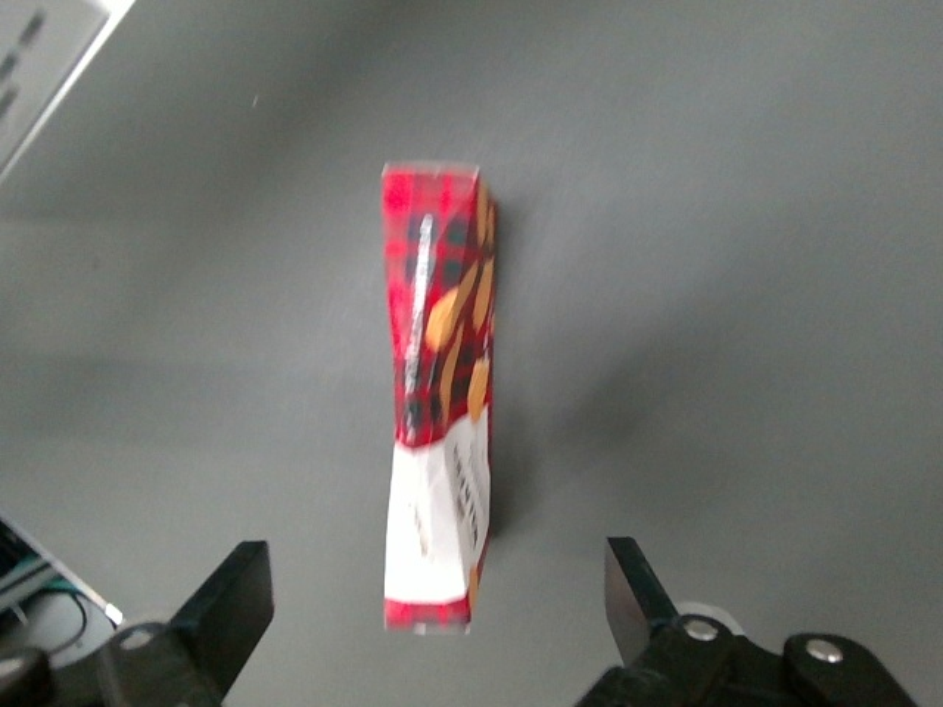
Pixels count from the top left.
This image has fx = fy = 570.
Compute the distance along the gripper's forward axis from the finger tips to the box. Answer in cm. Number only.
11
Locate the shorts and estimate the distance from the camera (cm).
No shorts in this image.
